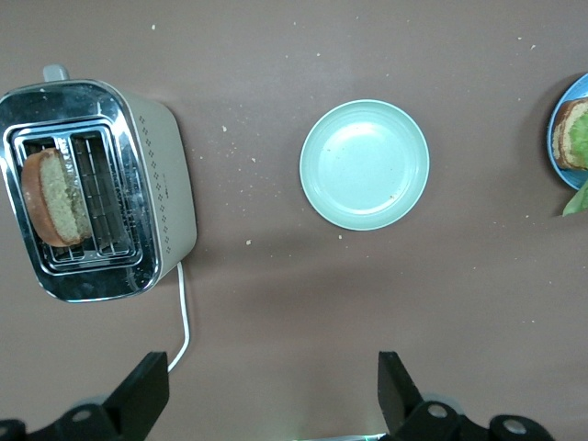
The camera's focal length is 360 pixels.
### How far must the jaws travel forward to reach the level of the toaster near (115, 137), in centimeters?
22.7 cm

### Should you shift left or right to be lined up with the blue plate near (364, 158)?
right

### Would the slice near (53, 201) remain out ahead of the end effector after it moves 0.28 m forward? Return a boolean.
false

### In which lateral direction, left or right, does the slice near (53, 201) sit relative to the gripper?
left

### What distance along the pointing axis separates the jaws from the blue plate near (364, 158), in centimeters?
40.8 cm

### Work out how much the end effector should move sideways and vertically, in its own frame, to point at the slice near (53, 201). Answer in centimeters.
left 24.0 cm / up 6.8 cm

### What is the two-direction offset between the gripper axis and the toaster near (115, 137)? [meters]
left 0.185 m / up 0.136 m

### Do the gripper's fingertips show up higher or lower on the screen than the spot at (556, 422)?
higher

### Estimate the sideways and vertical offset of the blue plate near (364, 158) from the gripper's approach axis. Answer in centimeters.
right 11.5 cm / up 13.1 cm

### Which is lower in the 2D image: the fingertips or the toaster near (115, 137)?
the fingertips

